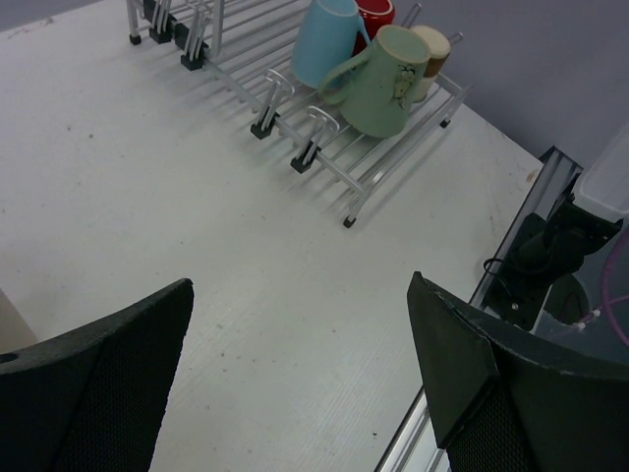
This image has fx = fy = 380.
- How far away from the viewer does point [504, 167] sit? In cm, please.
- about 66.5 centimeters
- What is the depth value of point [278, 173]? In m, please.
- about 0.519 meters
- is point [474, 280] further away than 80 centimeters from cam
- nope
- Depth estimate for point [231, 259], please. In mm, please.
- about 442 millimeters
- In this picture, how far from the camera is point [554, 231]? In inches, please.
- about 17.9 inches
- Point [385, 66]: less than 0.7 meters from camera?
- yep
